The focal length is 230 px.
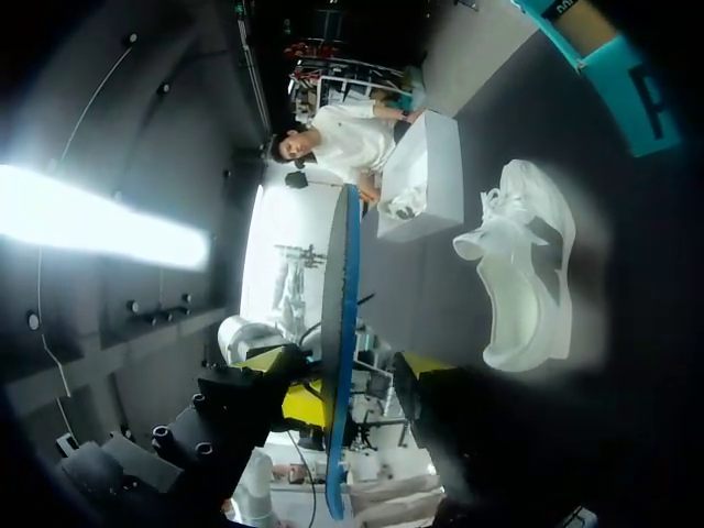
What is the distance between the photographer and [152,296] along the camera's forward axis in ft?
7.554

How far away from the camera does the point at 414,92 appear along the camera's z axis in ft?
8.052

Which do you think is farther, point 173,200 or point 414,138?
point 173,200

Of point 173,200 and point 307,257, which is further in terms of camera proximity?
point 173,200

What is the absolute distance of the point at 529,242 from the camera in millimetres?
193

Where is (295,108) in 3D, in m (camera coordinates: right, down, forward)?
(-0.838, -2.722, 3.258)

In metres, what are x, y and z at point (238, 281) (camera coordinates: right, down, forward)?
(-2.169, 0.289, 4.414)

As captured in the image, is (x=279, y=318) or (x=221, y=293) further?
(x=221, y=293)

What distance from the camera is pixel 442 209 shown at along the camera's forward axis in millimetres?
452

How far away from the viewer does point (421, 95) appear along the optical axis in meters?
2.294

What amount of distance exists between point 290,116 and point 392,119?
434.8cm

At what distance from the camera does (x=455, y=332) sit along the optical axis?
1.449 ft

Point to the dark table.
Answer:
[627, 231]

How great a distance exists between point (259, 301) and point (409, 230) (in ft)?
14.245

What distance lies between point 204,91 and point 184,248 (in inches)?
93.85

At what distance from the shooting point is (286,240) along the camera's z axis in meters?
4.612

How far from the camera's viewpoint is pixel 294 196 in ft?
15.354

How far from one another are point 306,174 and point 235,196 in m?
1.585
